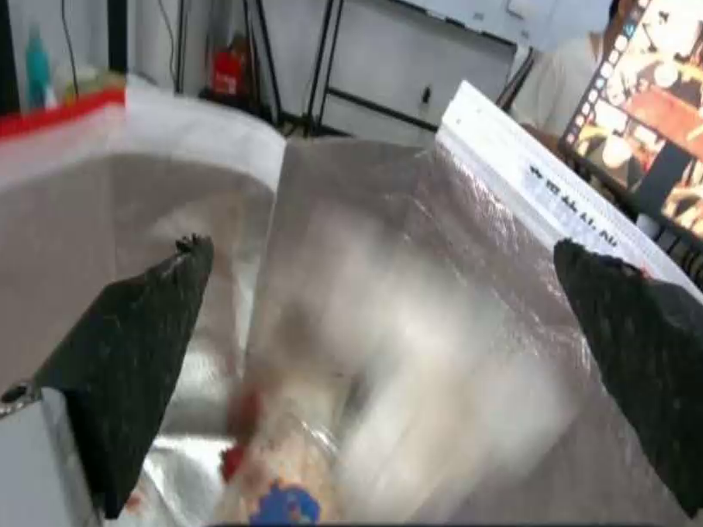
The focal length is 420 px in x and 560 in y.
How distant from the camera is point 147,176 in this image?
0.816ft

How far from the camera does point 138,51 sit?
1.573 meters

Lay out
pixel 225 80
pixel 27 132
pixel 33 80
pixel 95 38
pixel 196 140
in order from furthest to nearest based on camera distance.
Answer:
pixel 225 80
pixel 95 38
pixel 33 80
pixel 196 140
pixel 27 132

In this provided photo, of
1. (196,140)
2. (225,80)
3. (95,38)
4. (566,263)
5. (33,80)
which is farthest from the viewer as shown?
(225,80)

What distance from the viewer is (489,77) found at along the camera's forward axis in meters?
2.842

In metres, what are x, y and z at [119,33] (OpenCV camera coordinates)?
(-0.708, -0.526, 1.257)

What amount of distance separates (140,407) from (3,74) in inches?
37.37

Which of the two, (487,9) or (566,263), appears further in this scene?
(487,9)

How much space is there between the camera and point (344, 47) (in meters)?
2.727

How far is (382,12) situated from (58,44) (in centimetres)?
201.0

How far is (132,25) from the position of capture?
1.483m

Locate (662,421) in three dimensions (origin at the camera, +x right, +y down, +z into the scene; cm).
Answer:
(6.5, 2.5, 8.7)

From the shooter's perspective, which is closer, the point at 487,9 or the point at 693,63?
the point at 693,63

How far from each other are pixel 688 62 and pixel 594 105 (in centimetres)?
19.6

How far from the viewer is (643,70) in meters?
0.983

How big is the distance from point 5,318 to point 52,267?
2.9 centimetres

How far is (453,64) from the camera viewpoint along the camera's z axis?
2800 mm

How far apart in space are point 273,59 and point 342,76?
0.475 metres

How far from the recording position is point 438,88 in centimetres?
286.9

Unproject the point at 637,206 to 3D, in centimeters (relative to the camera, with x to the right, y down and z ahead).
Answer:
(68.9, -10.3, 99.4)

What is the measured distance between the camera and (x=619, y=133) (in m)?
1.011

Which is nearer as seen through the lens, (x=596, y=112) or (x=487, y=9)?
(x=596, y=112)
